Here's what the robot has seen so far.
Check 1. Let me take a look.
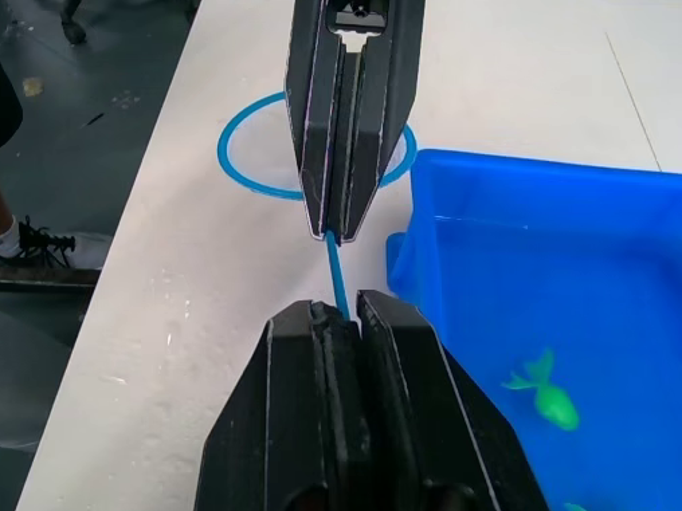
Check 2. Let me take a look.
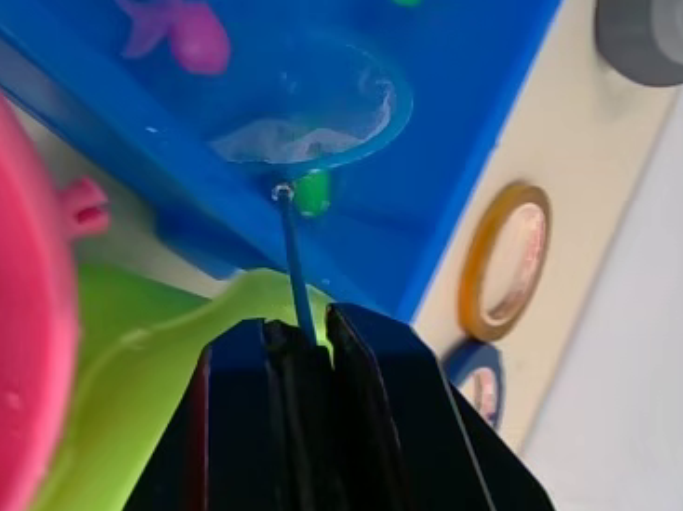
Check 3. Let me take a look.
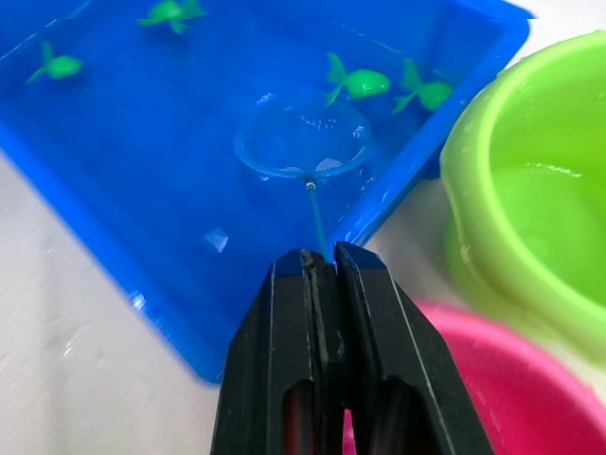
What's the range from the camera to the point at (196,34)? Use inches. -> 10.0 in
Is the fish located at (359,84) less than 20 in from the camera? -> Yes
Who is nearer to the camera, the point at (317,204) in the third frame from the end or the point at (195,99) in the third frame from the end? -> The point at (317,204) in the third frame from the end
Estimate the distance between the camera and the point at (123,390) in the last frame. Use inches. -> 7.8 in
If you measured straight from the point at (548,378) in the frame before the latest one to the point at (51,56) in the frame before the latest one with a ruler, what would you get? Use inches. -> 19.5 in
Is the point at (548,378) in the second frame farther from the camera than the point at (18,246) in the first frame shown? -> No
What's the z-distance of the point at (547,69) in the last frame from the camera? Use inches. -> 5.0 in
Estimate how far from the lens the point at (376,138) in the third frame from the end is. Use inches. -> 5.0 in
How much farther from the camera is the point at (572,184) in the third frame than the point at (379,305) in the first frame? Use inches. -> 4.3 in
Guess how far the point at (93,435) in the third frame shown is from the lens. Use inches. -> 7.6 in
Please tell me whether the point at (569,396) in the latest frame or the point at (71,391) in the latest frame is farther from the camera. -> The point at (71,391) in the latest frame
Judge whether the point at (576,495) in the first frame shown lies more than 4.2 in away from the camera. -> Yes
